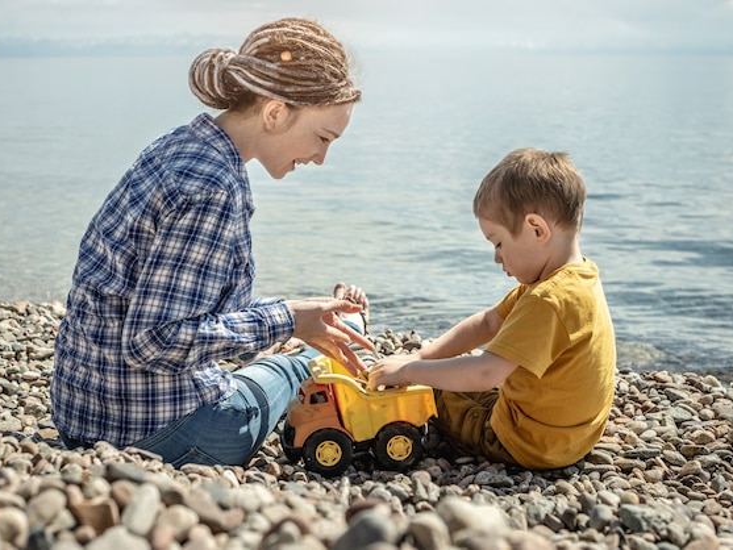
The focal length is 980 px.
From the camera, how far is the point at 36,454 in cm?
347

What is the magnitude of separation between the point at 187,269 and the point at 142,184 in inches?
15.8

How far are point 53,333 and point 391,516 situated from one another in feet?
16.0

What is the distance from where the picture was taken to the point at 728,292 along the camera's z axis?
388 inches

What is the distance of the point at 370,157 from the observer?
22408 millimetres

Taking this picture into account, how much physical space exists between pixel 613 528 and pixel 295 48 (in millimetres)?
2271

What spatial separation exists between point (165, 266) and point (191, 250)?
0.12 meters

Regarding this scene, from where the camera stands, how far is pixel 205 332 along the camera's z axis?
3.77 m

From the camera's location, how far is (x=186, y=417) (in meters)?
4.07

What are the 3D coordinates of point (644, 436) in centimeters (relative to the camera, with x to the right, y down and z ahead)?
(138, 80, 489)

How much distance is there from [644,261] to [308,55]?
8.02 metres

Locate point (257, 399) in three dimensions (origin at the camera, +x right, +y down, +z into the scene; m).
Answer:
(-0.49, 0.56, 4.42)

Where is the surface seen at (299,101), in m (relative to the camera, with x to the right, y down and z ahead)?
(-0.28, -0.72, 4.09)

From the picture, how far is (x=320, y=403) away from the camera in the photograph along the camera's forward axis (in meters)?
4.28

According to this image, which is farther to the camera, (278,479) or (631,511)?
(278,479)

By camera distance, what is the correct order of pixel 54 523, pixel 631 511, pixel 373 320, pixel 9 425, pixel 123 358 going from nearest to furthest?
pixel 54 523 → pixel 631 511 → pixel 123 358 → pixel 9 425 → pixel 373 320

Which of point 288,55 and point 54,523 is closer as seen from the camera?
point 54,523

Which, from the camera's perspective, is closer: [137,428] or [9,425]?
[137,428]

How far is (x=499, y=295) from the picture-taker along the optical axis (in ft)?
31.9

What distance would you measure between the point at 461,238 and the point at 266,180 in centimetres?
682

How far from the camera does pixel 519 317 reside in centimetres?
403

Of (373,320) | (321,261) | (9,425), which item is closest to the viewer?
(9,425)

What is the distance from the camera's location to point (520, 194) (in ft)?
13.6
